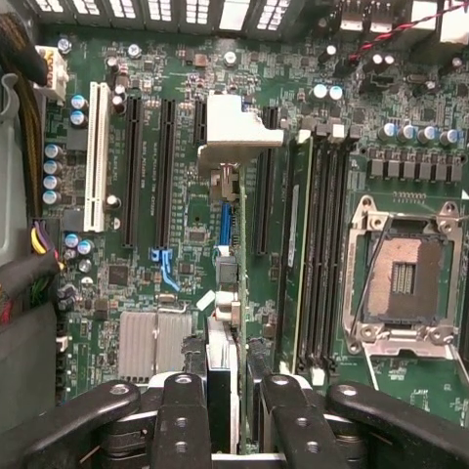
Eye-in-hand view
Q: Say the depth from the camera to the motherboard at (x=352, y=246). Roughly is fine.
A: ~24 centimeters
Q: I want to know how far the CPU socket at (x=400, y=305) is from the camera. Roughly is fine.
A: ~25 centimeters
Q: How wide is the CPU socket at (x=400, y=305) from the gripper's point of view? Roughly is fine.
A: ~8 centimeters
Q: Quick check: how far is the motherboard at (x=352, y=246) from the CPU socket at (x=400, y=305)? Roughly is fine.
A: ~5 centimeters
